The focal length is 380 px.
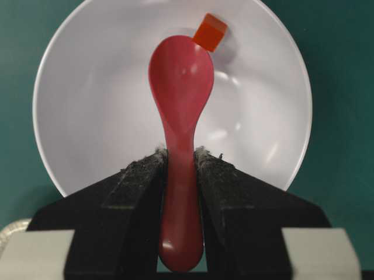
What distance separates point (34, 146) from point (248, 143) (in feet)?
0.519

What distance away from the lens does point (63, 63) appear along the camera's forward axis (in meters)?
0.220

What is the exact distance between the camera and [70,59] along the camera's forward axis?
222 millimetres

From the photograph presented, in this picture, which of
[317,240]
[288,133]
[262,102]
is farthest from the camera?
[262,102]

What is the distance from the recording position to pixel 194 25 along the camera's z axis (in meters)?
0.236

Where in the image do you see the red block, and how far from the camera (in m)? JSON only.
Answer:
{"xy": [210, 32], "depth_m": 0.223}

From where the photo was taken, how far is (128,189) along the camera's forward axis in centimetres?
10.3

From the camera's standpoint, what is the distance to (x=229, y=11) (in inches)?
8.61

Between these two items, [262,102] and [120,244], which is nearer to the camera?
[120,244]

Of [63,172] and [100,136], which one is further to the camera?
[100,136]

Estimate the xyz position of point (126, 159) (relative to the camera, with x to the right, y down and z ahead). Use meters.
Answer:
(-0.039, 0.010, 0.256)

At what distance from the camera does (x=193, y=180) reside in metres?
0.138

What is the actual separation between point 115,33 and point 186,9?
4.5cm

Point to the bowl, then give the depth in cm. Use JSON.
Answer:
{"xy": [76, 105], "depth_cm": 23.6}

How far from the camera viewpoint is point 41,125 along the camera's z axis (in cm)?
21.5

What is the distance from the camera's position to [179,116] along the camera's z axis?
6.21 inches

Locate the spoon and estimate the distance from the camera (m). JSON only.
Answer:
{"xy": [180, 116], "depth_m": 0.158}

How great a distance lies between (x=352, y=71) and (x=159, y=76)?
0.546 ft

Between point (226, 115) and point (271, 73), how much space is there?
4.3 cm

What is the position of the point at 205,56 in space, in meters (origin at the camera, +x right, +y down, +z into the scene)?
(0.010, -0.040, 0.171)
